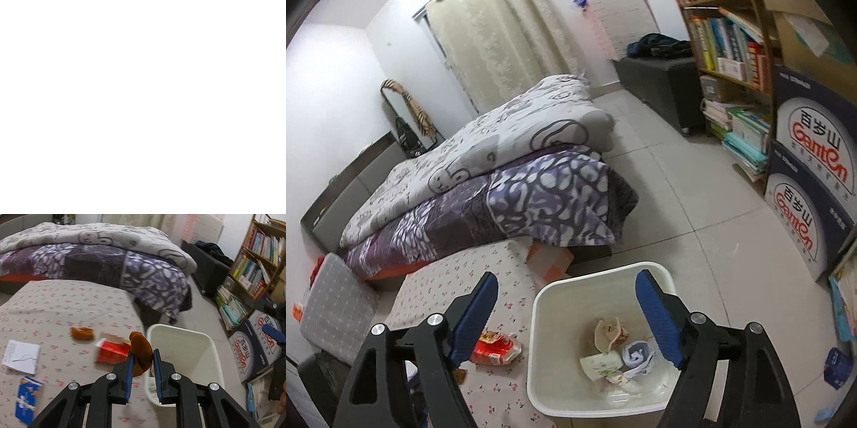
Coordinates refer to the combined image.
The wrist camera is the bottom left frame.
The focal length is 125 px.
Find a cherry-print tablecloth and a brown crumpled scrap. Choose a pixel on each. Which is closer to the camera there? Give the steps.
Cherry-print tablecloth: at (63, 299), depth ~ 32.1 cm
Brown crumpled scrap: at (141, 349), depth ~ 10.8 cm
Depths: 10.8 < 32.1
Closer: brown crumpled scrap
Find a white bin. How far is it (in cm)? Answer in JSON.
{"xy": [211, 349], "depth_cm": 35.3}
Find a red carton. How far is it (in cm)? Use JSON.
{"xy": [112, 353], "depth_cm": 22.0}
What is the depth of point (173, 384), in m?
0.07
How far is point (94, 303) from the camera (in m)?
0.34
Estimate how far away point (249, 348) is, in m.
0.57
